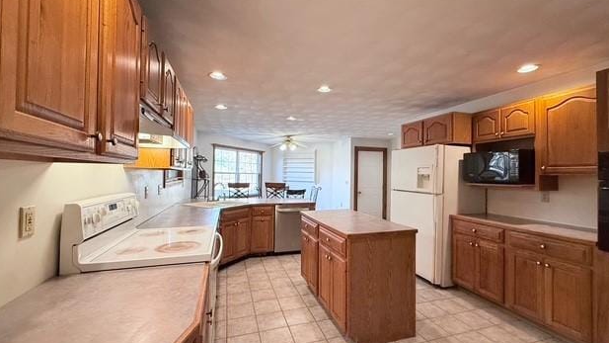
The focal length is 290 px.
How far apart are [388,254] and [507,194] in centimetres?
193

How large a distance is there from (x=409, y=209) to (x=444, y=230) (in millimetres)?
511

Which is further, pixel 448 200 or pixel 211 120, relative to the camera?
pixel 211 120

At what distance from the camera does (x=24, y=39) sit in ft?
1.93

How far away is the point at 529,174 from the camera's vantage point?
2715mm

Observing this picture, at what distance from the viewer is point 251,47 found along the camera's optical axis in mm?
2179

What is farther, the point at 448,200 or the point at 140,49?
the point at 448,200

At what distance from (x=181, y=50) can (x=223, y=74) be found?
1.87ft

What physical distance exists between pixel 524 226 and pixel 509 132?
3.10 ft

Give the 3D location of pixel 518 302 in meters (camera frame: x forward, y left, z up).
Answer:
(2.53, -1.90, -1.17)

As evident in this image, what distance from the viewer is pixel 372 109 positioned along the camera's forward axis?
4.08 meters

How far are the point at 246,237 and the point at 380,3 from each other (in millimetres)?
3488

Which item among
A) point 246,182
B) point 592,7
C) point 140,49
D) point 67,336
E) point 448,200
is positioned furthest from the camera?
point 246,182

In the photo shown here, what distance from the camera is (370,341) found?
2.16 metres

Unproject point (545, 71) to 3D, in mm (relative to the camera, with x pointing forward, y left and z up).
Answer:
(2559, -2167, 896)

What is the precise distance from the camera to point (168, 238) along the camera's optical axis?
71.2 inches

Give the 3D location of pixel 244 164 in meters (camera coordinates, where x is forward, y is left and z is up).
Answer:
(7.91, 1.66, 0.19)

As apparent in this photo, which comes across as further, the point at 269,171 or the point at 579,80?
the point at 269,171

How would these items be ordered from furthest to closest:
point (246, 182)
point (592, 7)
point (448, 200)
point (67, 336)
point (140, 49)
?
point (246, 182), point (448, 200), point (592, 7), point (140, 49), point (67, 336)

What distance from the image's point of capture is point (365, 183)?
275 inches

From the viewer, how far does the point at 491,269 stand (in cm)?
278

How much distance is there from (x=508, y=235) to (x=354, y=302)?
5.35ft

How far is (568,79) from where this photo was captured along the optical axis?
2.63 m
